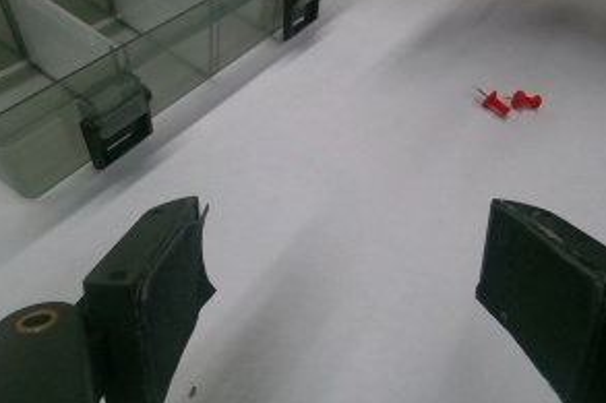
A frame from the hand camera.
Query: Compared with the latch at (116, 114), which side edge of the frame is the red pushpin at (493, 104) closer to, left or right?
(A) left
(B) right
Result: (B)
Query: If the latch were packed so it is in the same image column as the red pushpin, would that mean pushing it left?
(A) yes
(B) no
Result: (B)
